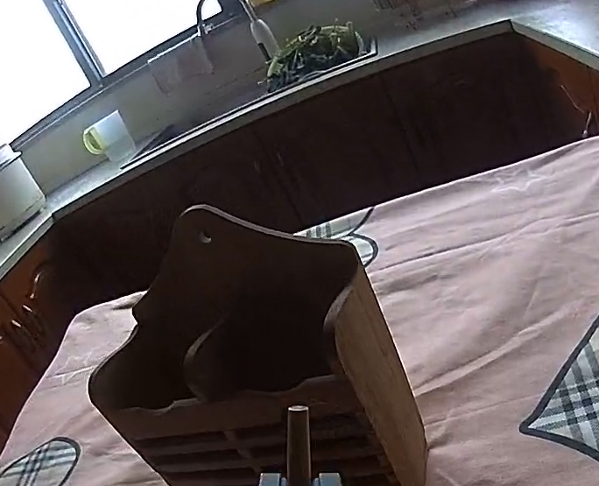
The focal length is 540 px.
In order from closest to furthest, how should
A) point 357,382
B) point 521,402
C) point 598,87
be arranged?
point 357,382 < point 521,402 < point 598,87

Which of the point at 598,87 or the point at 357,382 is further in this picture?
the point at 598,87

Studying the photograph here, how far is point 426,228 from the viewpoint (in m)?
0.544

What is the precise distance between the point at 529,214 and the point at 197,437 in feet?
1.242

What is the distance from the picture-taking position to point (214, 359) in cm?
25.1

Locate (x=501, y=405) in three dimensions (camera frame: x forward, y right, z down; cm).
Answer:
(31.2, 12.8, 9.8)

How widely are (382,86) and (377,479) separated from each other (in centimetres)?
118.7

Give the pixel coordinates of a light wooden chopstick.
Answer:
(297,441)

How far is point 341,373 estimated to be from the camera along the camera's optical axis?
0.217 metres

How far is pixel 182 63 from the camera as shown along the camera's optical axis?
1873 mm

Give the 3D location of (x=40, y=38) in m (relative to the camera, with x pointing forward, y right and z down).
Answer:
(2.079, -1.114, -0.953)

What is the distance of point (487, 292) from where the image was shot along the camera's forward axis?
1.352 ft

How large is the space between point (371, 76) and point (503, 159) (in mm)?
402

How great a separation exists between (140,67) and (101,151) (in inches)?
14.63

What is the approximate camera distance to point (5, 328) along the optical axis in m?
1.283

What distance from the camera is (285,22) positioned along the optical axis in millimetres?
1766

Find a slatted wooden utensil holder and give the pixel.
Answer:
[273, 380]

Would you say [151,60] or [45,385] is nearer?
[45,385]

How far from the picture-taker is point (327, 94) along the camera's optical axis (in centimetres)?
133.7
